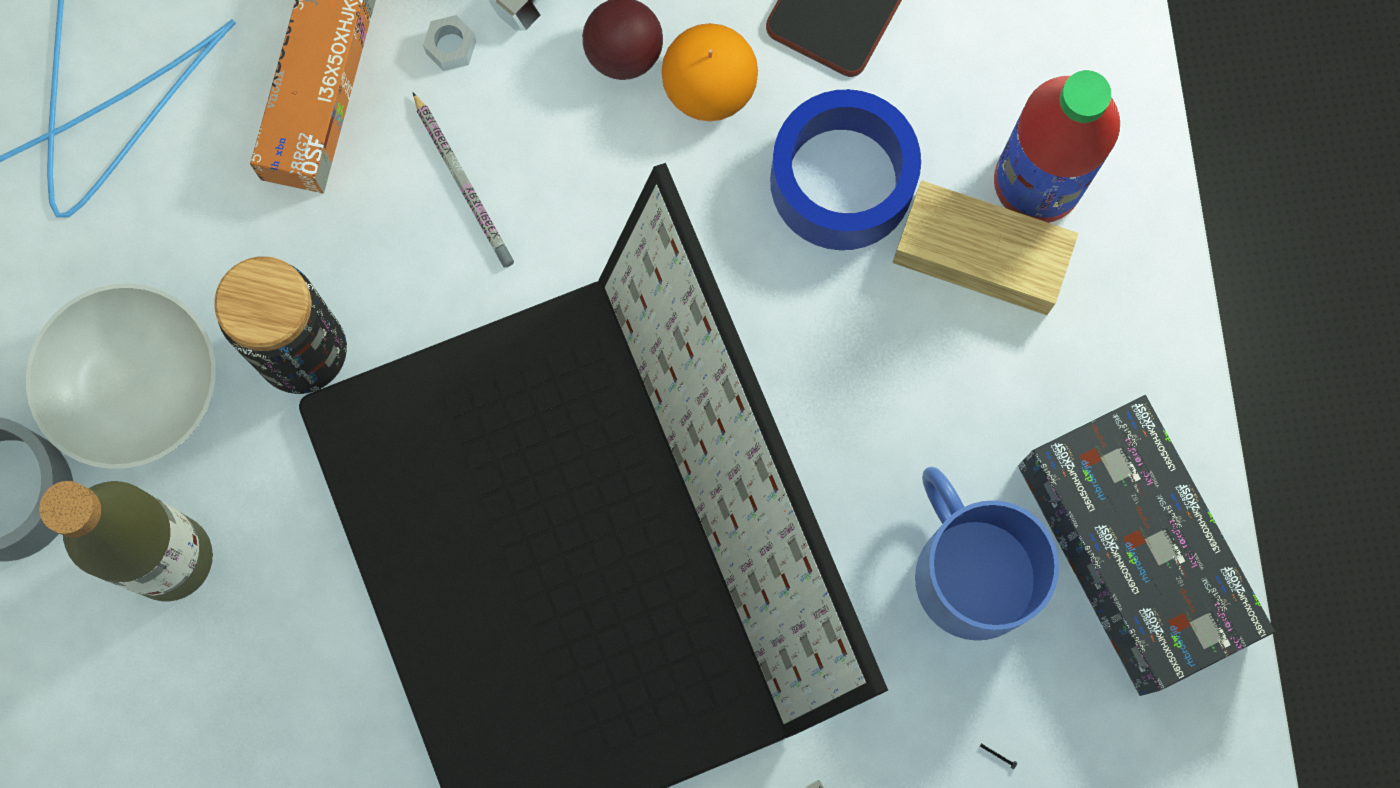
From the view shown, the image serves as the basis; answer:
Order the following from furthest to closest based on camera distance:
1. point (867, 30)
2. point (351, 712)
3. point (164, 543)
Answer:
point (867, 30), point (351, 712), point (164, 543)

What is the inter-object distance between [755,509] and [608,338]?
0.693 feet

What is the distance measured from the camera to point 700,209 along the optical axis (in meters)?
1.43

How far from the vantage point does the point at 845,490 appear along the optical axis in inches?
54.55

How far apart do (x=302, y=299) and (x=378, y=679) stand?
0.881 feet

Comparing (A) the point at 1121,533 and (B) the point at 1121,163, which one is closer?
(A) the point at 1121,533

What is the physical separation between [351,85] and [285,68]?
0.05 metres

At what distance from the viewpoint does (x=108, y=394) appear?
139.2cm

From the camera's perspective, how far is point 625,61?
4.592 ft

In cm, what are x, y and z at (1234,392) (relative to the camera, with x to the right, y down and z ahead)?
(54.8, -0.2, 207.8)

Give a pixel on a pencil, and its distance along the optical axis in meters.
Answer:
(463,183), 1.420 meters

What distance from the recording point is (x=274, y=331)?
1262mm

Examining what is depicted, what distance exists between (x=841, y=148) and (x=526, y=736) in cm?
46.4

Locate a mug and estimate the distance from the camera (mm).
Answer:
[983,564], 1372 mm

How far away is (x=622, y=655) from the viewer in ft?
4.43

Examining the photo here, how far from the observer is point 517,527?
1.37 m

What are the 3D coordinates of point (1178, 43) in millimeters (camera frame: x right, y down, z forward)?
(508, -372, 2155)

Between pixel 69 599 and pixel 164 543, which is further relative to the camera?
pixel 69 599

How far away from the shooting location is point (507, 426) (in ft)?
4.53
